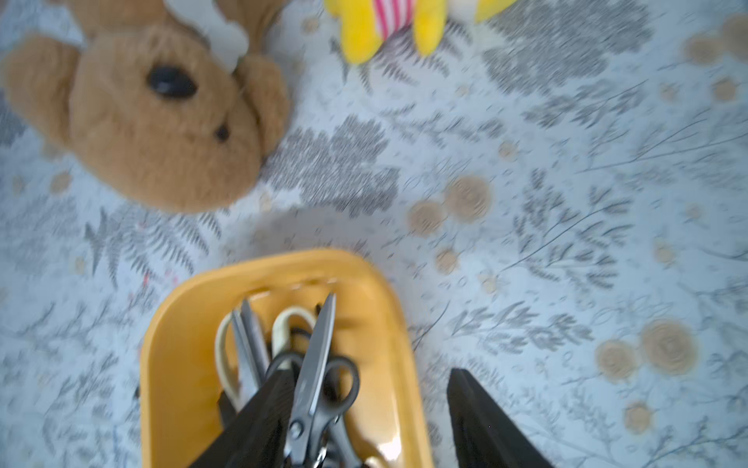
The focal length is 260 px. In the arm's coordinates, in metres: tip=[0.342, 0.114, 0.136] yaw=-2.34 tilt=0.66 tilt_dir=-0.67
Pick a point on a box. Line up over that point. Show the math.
Box: at (182, 344)
Going straight down, the gripper lands at: (382, 332)
Offset right in the picture ~ -0.137 m
Offset up in the picture ~ -0.004 m
Picture right, in the arm's axes = (cos(yaw), sin(yaw)) = (cos(-2.34), sin(-2.34)) = (-0.696, -0.718)
Picture up, in the arm's axes = (-sin(yaw), cos(yaw)) = (0.718, -0.696)
Move = offset right * picture right + offset up * picture up = -0.137 * (-0.696, -0.718) + (-0.004) * (0.718, -0.696) = (0.092, 0.101) m
New position = tip + move = (0.342, 0.114) + (0.092, 0.101) = (0.434, 0.215) m
Length of the move = sqrt(0.092**2 + 0.101**2) = 0.137 m
Lined up before moving (within 0.02 m)? 0.137 >= 0.02, so no
